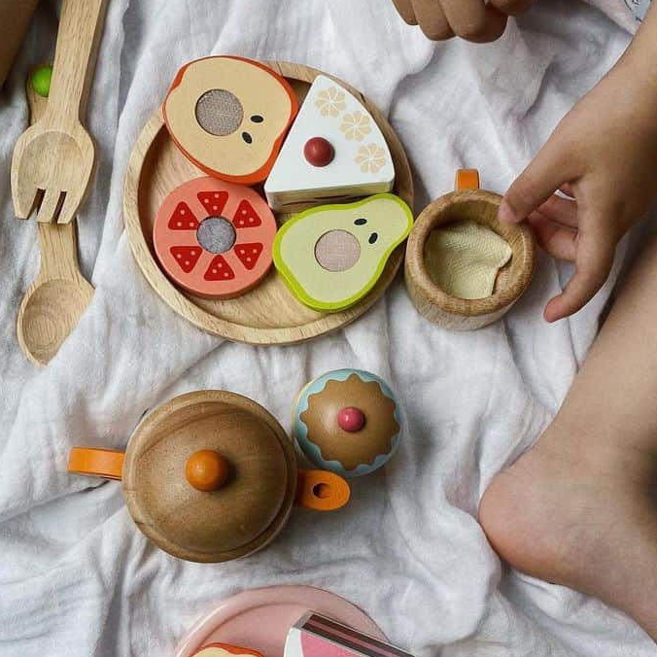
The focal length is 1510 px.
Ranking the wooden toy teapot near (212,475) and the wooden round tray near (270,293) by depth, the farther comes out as the wooden round tray.
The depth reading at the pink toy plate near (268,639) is 57 centimeters.
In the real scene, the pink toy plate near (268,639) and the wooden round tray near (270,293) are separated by 13 centimeters, point to point.
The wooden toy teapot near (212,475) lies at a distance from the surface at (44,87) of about 19 centimeters.
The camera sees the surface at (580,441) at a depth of 58 centimeters.
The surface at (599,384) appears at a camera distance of 58 centimeters.
